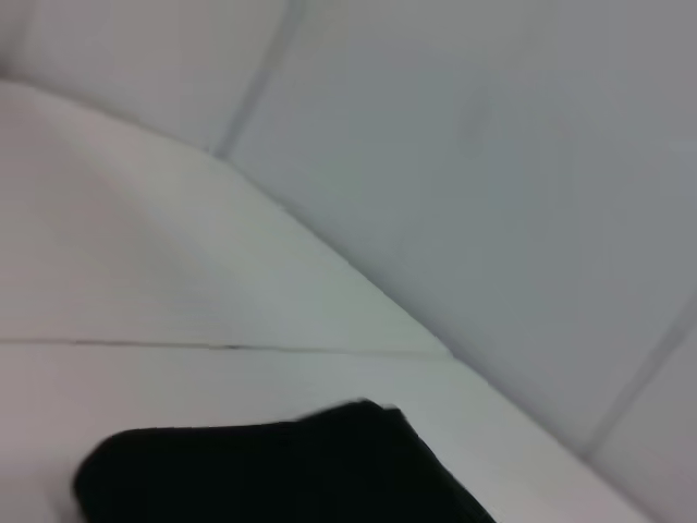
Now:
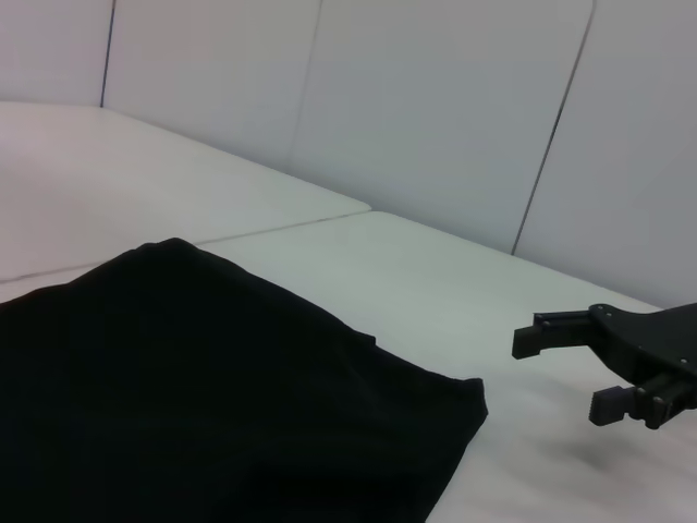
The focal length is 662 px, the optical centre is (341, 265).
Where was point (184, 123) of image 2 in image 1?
[294, 201]
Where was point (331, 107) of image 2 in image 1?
[443, 241]
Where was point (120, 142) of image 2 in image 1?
[233, 202]
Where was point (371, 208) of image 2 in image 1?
[452, 354]
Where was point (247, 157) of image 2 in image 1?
[343, 255]
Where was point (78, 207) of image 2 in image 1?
[185, 270]
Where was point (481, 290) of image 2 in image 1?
[550, 501]
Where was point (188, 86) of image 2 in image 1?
[312, 169]
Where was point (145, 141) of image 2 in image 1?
[255, 207]
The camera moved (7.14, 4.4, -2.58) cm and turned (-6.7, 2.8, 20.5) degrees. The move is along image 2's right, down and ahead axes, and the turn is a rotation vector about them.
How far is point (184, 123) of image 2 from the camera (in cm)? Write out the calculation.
Same point in image 1: (294, 201)
Lens distortion: small
With the camera's turn undone = (294, 201) rotated by (6.7, -2.8, -20.5) degrees = (227, 150)
Disparity in x = 227 - 184 = 43 px
Pixels from centre = 227 - 341 = -114 px
Depth = (focal length * move right - pixels from centre * move ahead) / disparity = (662 * 7.14 - (-114) * (-2.58)) / 43 = (4726.68 - 294.12) / 43 = 4432.56 / 43 = 103.1 cm
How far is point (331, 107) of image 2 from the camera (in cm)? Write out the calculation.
Same point in image 1: (443, 241)
Lens distortion: small
With the camera's turn undone = (443, 241) rotated by (6.7, -2.8, -20.5) degrees = (383, 136)
Disparity in x = 383 - 331 = 52 px
Pixels from centre = 383 - 341 = 42 px
Depth = (focal length * move right - pixels from centre * move ahead) / disparity = (662 * 7.14 - 42 * (-2.58)) / 52 = (4726.68 - (-108.36)) / 52 = 4835.04 / 52 = 93.0 cm
